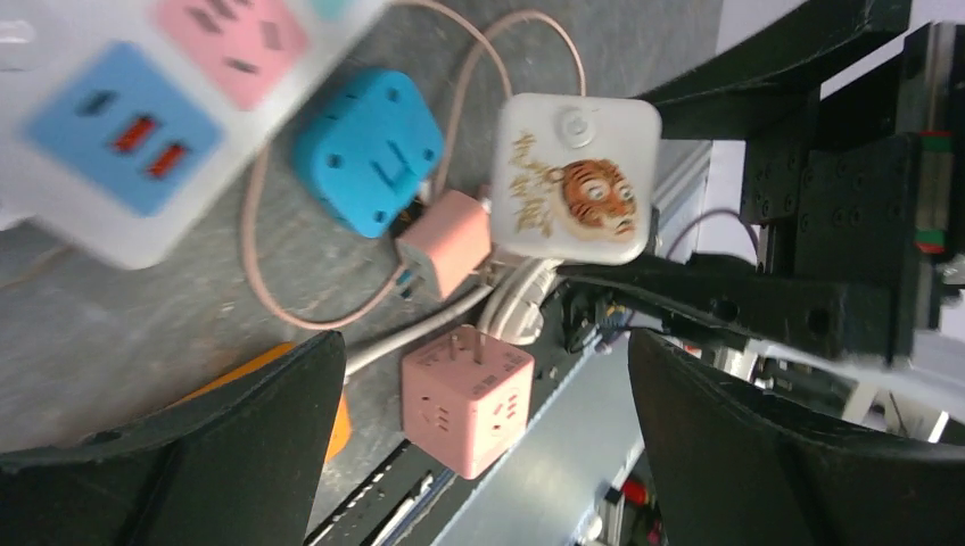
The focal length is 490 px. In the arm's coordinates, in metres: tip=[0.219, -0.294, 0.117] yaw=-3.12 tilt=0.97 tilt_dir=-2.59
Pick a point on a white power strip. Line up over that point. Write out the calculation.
White power strip: at (151, 85)
Going straight down, the gripper lands at: (284, 250)
Offset right in the picture ~ -0.044 m
Offset up in the picture ~ 0.071 m
Picture right, in the arm's axes = (cos(yaw), sin(yaw)) = (cos(-3.12), sin(-3.12)) = (-1.000, -0.022)
Picture up, in the arm's axes = (-sin(yaw), cos(yaw)) = (0.022, -1.000)
Move = offset right * picture right + offset up * picture up = -0.044 * (-1.000, -0.022) + 0.071 * (0.022, -1.000) = (0.046, -0.070) m
New position = tip + move = (0.219, -0.294) + (0.046, -0.070) = (0.265, -0.364) m
Distance to move = sqrt(0.046**2 + (-0.070)**2) = 0.084 m
Lined up before moving (within 0.02 m)? 0.084 >= 0.02, so no
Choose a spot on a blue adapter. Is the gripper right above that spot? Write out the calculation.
Blue adapter: at (370, 145)
Going straight down, the gripper lands at: (284, 250)
Offset right in the picture ~ 0.037 m
Offset up in the picture ~ 0.040 m
Picture right, in the arm's axes = (cos(yaw), sin(yaw)) = (cos(-3.12), sin(-3.12)) = (-1.000, -0.022)
Picture up, in the arm's axes = (-sin(yaw), cos(yaw)) = (0.022, -1.000)
Move = offset right * picture right + offset up * picture up = 0.037 * (-1.000, -0.022) + 0.040 * (0.022, -1.000) = (-0.036, -0.041) m
New position = tip + move = (0.219, -0.294) + (-0.036, -0.041) = (0.183, -0.335) m
Distance to move = sqrt((-0.036)**2 + (-0.041)**2) = 0.055 m
Lined up (within 0.02 m)? 0.055 >= 0.02, so no
